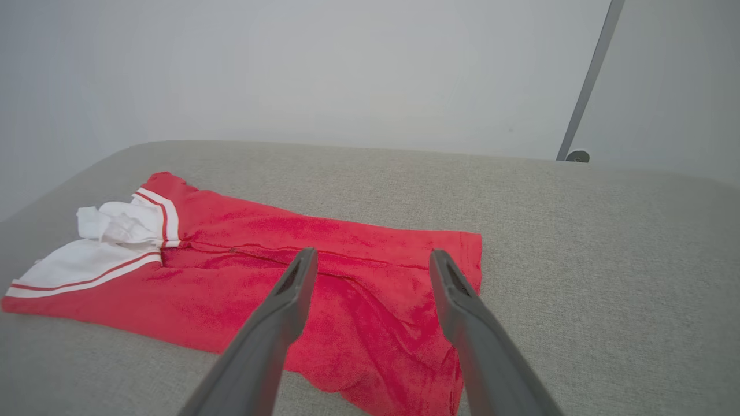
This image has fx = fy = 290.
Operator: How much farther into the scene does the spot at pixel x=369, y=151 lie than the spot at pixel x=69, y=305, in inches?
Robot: 6.9 in.
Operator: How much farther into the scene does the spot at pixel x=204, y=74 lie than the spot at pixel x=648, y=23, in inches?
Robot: 9.4 in.
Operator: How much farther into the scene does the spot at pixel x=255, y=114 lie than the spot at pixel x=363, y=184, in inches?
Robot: 13.0 in.
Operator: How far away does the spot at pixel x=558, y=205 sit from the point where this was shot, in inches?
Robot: Its depth is about 11.6 in.
